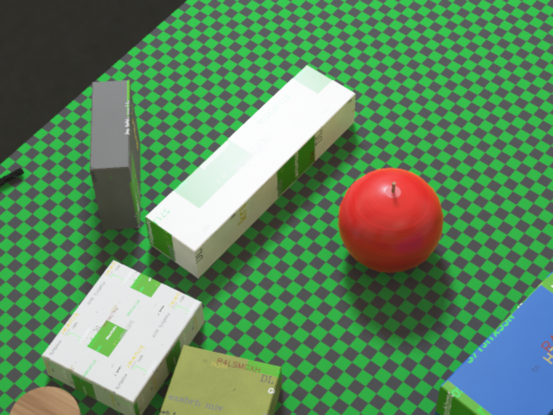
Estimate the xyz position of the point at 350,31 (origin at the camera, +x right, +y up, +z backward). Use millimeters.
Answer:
(62, 148, -1072)

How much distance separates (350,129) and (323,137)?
1.54 inches

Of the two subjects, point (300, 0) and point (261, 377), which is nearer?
point (261, 377)

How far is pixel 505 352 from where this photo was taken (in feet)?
2.632

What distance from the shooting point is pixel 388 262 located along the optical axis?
35.13 inches

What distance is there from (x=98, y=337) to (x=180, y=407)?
0.079 meters

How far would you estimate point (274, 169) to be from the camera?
943 millimetres

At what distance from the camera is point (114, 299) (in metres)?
0.889

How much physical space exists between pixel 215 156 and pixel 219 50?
144 mm

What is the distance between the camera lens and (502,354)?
0.801 meters

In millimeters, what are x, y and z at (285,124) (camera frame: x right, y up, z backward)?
(7, 64, -968)

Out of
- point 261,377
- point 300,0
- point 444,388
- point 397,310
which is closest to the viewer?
point 444,388

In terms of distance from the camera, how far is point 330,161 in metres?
0.992

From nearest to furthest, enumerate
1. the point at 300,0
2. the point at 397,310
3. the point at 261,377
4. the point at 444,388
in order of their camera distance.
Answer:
the point at 444,388 < the point at 261,377 < the point at 397,310 < the point at 300,0

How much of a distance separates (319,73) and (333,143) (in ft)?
0.181

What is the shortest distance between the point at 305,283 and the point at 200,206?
0.311ft

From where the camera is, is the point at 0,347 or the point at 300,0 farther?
the point at 300,0

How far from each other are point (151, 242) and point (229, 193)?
70 millimetres

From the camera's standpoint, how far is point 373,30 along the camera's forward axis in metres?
1.072

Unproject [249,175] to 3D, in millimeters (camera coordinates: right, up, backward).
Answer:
(-20, 23, -940)

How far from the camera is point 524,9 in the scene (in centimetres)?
108.3

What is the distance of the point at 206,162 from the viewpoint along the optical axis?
0.948 metres

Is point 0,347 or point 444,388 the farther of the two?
point 0,347
